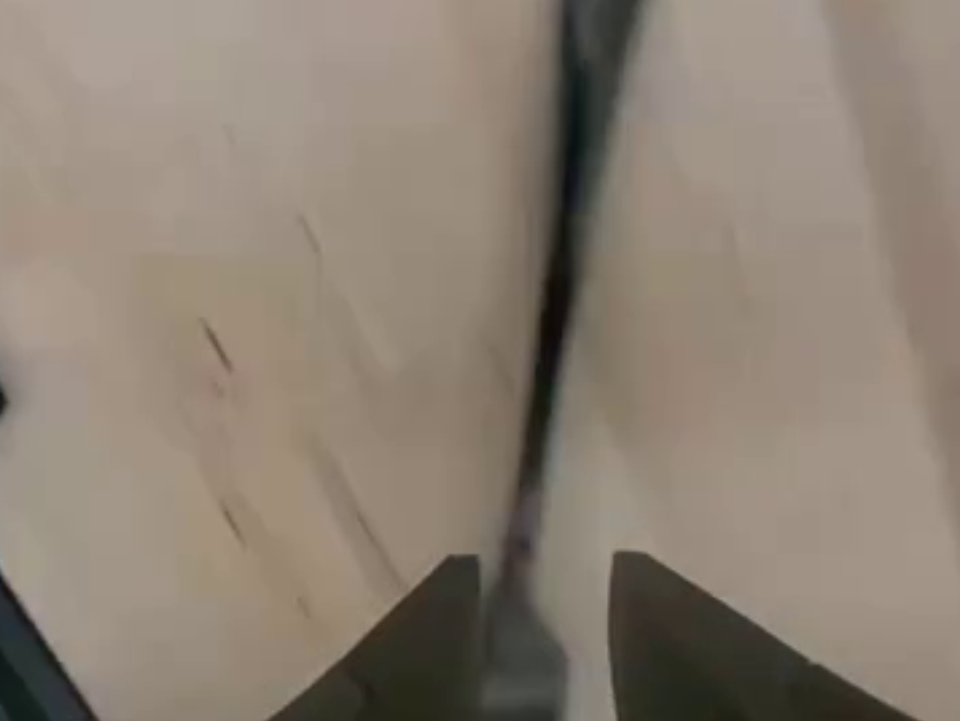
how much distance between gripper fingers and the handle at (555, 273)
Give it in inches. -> Measured from the fingertips, the handle at (555, 273) is 1.8 in away.
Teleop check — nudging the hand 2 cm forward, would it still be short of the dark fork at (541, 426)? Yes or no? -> Yes
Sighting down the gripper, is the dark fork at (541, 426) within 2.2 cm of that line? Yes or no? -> Yes
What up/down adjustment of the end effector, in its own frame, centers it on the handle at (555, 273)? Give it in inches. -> The gripper's vertical error to the handle at (555, 273), expressed in its own frame, is 1.3 in up.
